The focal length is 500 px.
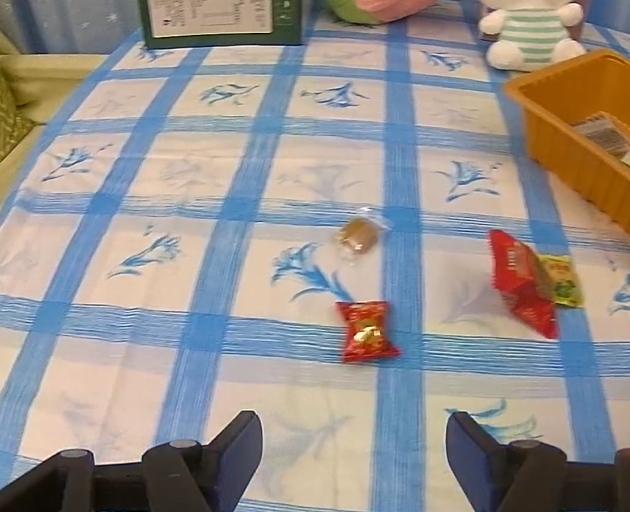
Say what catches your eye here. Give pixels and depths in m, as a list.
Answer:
- yellow-green candy (563, 280): 0.310 m

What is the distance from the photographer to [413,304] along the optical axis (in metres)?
0.31

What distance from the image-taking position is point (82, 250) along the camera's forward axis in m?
0.35

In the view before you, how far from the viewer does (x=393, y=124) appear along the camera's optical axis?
0.45 m

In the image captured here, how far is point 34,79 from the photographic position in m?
1.04

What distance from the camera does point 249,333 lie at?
30.1 centimetres

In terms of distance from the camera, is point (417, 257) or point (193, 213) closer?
point (417, 257)

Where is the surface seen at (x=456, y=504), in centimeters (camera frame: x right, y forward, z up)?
(7.2, 22.6, -12.6)

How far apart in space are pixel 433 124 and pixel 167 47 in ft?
1.16

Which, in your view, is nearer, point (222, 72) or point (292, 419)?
point (292, 419)

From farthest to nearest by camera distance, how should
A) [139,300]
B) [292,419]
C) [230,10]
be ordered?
[230,10] > [139,300] > [292,419]

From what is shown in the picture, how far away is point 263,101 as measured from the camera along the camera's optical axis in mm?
473

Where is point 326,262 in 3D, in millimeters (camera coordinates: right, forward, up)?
(8, 339, -4)

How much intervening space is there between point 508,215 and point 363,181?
0.12 metres

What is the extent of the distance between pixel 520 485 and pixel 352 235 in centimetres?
27.2

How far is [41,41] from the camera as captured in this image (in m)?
1.15

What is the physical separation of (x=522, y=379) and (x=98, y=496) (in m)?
0.26

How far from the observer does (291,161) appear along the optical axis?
0.41 metres
